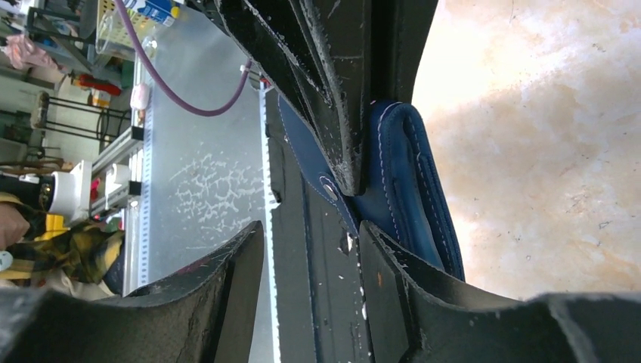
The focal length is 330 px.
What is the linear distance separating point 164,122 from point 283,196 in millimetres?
393

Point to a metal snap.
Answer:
[332,193]

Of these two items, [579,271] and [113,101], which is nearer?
[579,271]

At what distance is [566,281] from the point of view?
20.6 cm

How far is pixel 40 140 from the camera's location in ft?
12.40

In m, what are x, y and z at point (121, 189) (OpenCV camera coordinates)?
(-0.420, 0.012, 0.682)

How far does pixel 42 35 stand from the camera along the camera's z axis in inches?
104.43

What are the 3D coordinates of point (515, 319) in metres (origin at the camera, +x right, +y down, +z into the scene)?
(0.023, 0.016, 0.038)

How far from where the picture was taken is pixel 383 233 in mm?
123

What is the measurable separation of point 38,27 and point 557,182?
3.52 m

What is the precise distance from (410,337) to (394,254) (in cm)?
3.5

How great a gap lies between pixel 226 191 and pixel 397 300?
1.360ft

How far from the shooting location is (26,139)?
388.7 cm

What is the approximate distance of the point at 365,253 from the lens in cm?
12.9

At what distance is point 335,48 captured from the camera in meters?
0.08

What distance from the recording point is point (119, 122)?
3333mm

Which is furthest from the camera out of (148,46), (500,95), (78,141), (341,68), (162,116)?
(78,141)

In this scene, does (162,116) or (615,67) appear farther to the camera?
(162,116)
